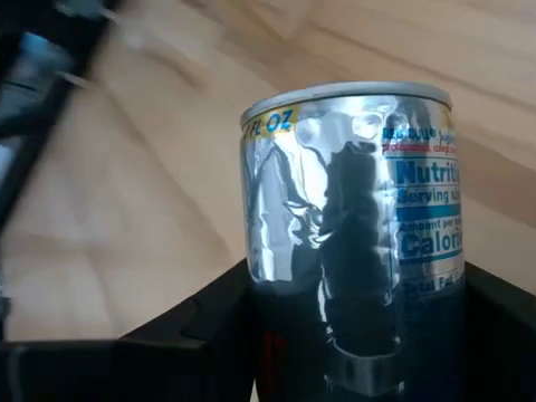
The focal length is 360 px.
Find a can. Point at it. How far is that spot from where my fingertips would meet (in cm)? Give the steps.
Where the fingertips would meet: at (355, 264), depth ≈ 10.9 cm
Can: at (352, 183), depth ≈ 7.0 cm
Ahead = object depth − fingertip depth = 7.0 − 10.9 = -3.9 cm
Right of the fingertips ≈ -0.4 cm
Down from the fingertips ≈ -2.2 cm
Straight-line distance = √(ahead² + right² + down²) = √((-3.9)² + (-0.4)² + (-2.2)²) = 4.5 cm
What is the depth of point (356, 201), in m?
0.070
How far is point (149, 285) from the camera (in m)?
0.299
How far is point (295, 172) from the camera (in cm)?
7.3
